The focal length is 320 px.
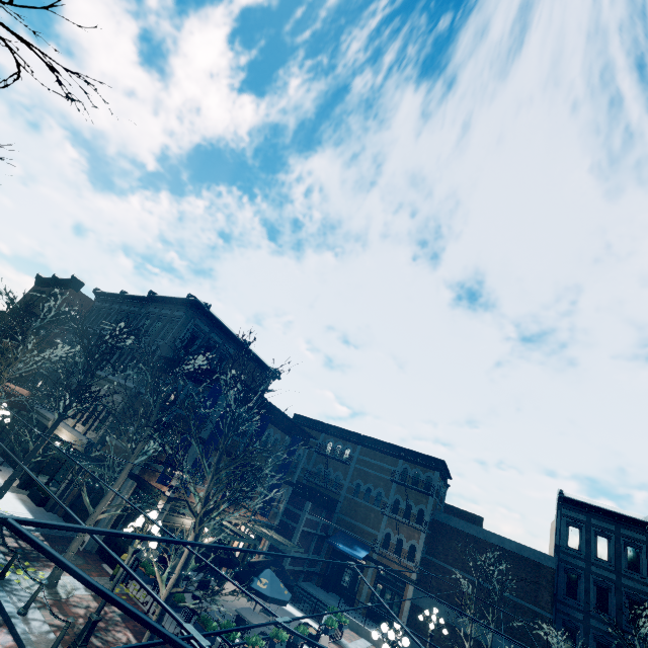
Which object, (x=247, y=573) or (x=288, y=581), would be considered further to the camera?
(x=288, y=581)

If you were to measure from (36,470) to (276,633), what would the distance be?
17528 mm

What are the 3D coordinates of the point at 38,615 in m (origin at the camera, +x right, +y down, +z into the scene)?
(-8.60, 8.78, 9.77)

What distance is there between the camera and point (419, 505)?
83.5 feet

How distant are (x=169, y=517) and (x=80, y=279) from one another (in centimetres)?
3016

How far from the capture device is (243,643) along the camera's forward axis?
36.9ft

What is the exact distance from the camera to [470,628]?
17062 mm

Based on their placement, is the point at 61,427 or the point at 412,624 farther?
the point at 412,624

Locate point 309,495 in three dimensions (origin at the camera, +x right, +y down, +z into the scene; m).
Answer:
(-1.10, 12.89, 24.33)

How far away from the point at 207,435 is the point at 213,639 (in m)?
7.82

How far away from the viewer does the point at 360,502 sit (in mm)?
27250

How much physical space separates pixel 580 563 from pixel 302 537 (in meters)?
19.6

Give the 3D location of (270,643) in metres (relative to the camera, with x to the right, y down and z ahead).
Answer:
(-2.05, 12.32, 12.49)

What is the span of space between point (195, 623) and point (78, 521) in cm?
1179

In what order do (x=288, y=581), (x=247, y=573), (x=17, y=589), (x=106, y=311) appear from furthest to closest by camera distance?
(x=106, y=311), (x=288, y=581), (x=247, y=573), (x=17, y=589)

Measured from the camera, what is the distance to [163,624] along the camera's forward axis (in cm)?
1221

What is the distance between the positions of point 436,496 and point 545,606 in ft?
28.9

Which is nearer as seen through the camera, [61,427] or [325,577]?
[61,427]

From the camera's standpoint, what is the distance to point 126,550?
48.1 ft

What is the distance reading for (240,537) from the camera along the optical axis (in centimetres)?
1573

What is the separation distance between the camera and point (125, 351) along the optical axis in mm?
23594

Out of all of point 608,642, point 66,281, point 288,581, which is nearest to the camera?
point 288,581

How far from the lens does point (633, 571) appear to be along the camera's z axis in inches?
847
